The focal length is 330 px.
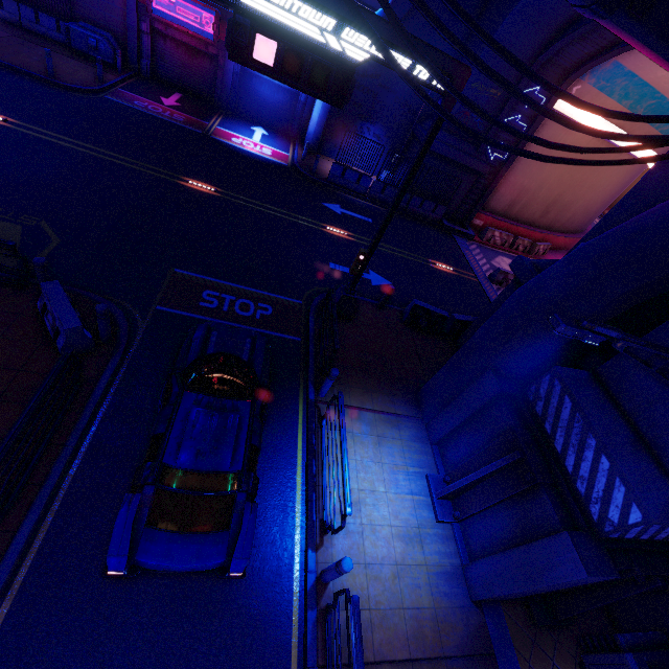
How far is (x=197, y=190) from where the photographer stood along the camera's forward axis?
14.0 meters

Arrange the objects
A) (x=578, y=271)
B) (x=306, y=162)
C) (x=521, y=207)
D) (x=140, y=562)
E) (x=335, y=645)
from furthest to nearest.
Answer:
1. (x=521, y=207)
2. (x=306, y=162)
3. (x=578, y=271)
4. (x=335, y=645)
5. (x=140, y=562)

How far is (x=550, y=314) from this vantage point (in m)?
6.80

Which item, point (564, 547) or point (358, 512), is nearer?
point (564, 547)

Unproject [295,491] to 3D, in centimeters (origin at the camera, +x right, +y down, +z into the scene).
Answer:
(-85, 341, 725)

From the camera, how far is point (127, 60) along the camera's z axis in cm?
2002

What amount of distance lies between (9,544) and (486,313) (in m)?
12.9

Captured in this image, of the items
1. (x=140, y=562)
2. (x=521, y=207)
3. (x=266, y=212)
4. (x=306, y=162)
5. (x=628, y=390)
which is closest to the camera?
(x=140, y=562)

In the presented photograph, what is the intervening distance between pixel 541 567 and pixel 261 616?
15.9 ft

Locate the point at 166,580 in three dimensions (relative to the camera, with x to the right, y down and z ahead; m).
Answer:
(-2.77, 4.07, 5.53)

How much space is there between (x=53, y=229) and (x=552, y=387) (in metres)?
13.6

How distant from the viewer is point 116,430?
677cm

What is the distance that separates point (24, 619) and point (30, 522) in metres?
1.26

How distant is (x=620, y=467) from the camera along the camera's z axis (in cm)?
551

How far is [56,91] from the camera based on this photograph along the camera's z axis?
1530cm

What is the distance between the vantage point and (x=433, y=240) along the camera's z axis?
65.5 ft

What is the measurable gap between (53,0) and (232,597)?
28.5 meters

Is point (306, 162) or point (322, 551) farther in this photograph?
point (306, 162)

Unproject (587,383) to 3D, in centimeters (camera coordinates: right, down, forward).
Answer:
(488, 94, 644)

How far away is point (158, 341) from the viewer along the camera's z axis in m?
8.50

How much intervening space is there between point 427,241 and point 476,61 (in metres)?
15.1

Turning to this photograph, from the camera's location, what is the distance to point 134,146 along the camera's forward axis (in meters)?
14.5

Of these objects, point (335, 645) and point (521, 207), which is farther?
point (521, 207)
